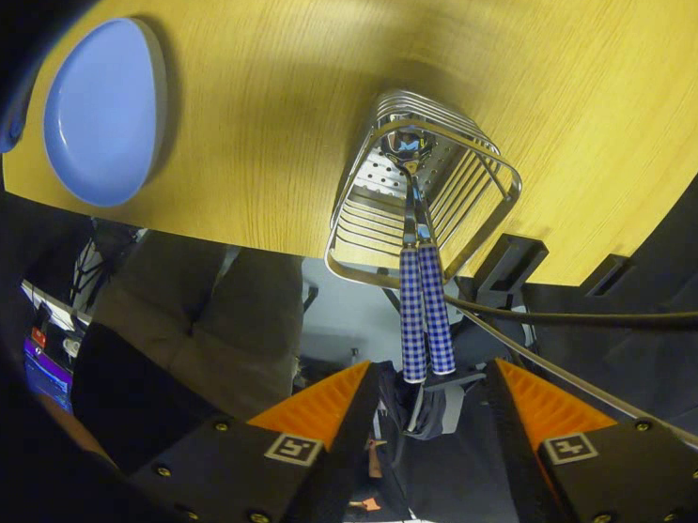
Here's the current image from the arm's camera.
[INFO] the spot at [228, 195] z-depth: 274mm
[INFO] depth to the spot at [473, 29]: 133mm
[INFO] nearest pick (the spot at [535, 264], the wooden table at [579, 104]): the wooden table at [579, 104]
